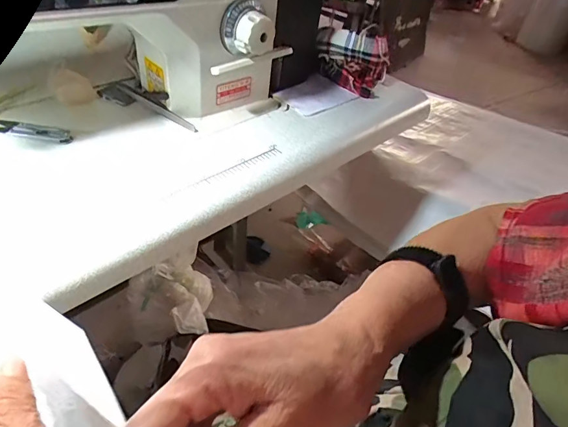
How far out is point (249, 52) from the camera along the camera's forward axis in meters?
0.447

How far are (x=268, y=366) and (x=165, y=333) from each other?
16.36 inches

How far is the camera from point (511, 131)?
79.7 centimetres

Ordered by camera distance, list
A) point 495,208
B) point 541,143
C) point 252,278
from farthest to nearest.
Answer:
point 252,278, point 541,143, point 495,208

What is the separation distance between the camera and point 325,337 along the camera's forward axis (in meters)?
0.203

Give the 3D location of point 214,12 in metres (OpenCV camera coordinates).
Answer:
(-0.074, -0.215, 0.426)

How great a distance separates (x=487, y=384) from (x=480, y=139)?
68.6cm

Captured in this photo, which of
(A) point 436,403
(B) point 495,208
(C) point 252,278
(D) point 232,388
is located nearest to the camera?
(D) point 232,388

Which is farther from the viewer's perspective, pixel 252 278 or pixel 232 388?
pixel 252 278

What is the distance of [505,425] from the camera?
192 mm

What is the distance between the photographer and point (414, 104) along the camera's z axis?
59.4cm

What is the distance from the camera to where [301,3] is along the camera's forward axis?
0.521 metres

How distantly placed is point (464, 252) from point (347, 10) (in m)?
1.188

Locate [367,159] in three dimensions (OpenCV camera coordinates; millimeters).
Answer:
(147, -95, 708)

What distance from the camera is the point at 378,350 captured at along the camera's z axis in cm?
20.8

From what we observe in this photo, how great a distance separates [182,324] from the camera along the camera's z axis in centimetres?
50.8

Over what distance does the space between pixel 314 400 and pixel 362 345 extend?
1.63 inches

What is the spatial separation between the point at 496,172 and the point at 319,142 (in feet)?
1.390

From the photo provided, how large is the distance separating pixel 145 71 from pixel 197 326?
32.5 centimetres

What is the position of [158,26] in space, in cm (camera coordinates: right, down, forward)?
(-12.9, -19.2, 40.9)

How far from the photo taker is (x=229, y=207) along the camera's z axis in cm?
41.3

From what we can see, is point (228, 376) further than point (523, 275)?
No

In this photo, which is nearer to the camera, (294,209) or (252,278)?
(252,278)
